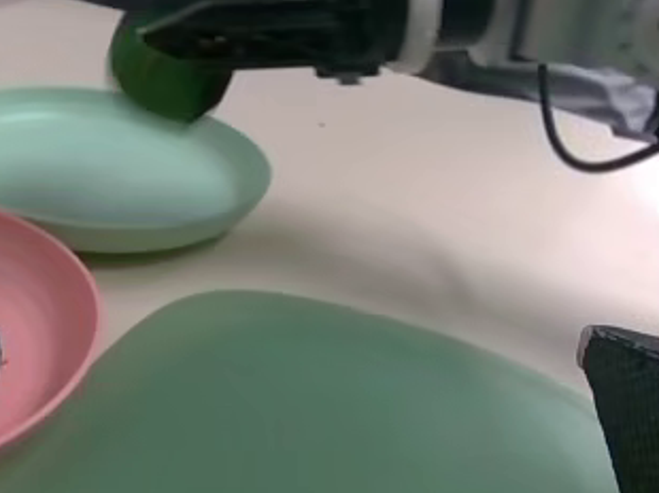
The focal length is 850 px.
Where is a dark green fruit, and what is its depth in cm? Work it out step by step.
Pixel: (166, 81)
Edges: (110, 42), (213, 107)
Size in pixels = sqrt((213 - 110)^2 + (107 - 42)^2) = 122 px
Physical size ≈ 5.3 cm
Distance from the camera = focal length * physical size / size in pixels = 850 * 5.3 / 122 = 36.9 cm
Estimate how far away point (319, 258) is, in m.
0.42
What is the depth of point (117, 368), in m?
0.32
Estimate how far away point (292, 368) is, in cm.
33.2
